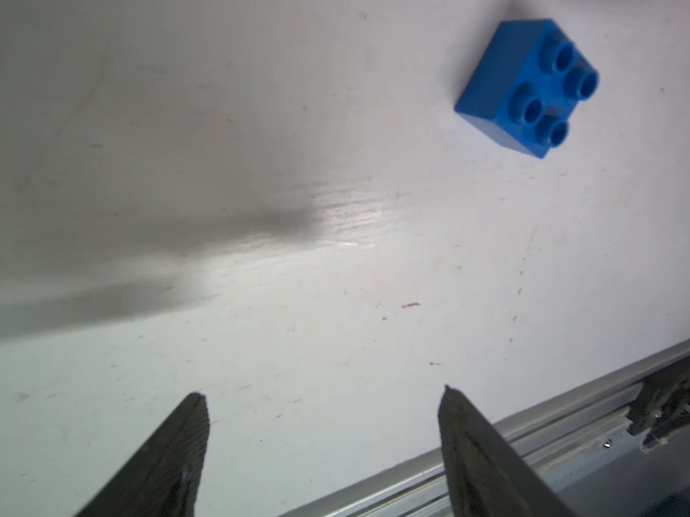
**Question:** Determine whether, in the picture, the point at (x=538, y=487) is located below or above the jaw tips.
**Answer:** In the picture, the point at (x=538, y=487) is below the jaw tips.

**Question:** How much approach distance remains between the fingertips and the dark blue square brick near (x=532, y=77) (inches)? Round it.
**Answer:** The gripper's remaining advance to be level with the dark blue square brick near (x=532, y=77) is 2 in.

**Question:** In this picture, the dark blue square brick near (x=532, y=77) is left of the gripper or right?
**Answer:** Horizontally, the dark blue square brick near (x=532, y=77) is offset from the gripper to the right.

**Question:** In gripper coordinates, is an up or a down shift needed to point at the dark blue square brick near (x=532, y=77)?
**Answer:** In the gripper frame, the vertical direction toward the dark blue square brick near (x=532, y=77) is up.

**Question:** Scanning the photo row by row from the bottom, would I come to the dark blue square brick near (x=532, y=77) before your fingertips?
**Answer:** No.

